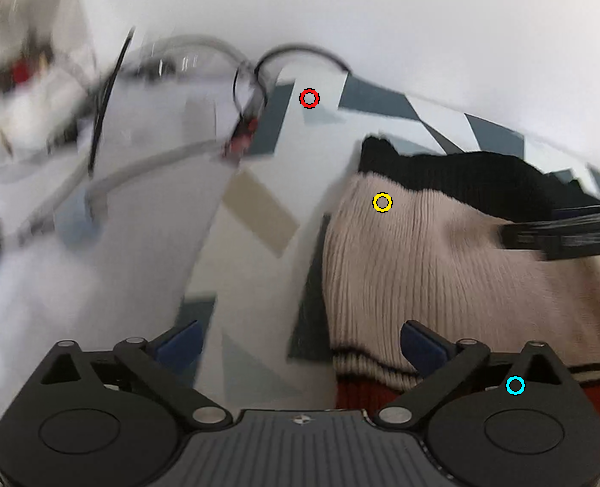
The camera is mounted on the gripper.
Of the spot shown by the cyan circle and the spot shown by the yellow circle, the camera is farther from the spot shown by the yellow circle.
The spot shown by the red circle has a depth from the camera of 38.0 cm.
